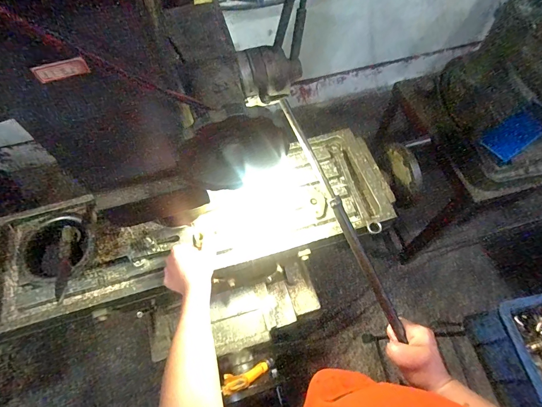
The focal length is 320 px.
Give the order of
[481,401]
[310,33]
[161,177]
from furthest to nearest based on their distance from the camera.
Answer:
[310,33], [481,401], [161,177]

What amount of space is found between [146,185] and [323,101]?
5.619ft

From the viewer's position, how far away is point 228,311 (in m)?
0.723

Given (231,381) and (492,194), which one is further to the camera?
(492,194)

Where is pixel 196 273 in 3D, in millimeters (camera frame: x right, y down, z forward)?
(-123, 114, 520)

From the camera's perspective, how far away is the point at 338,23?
154.8 centimetres

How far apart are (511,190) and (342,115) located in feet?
3.896

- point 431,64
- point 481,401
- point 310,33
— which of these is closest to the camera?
point 481,401

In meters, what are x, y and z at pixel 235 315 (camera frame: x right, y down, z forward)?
(-0.081, 0.254, 0.720)

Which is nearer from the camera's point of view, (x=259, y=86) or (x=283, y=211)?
(x=259, y=86)

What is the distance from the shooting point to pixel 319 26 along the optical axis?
5.207 feet

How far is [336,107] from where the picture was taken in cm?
192.3

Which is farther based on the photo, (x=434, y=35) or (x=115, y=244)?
(x=434, y=35)

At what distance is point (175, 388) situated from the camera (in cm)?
35.1

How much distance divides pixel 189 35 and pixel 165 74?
0.162 feet

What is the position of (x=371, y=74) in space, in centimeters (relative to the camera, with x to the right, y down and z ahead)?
(57.7, -74.0, 183.0)

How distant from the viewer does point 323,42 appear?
5.425 feet

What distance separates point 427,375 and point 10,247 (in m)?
0.779

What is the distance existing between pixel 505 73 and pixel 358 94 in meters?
1.047

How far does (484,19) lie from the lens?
1550 mm

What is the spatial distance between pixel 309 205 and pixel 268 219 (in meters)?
0.091

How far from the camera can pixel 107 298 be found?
57.2cm

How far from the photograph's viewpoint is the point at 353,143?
715 millimetres
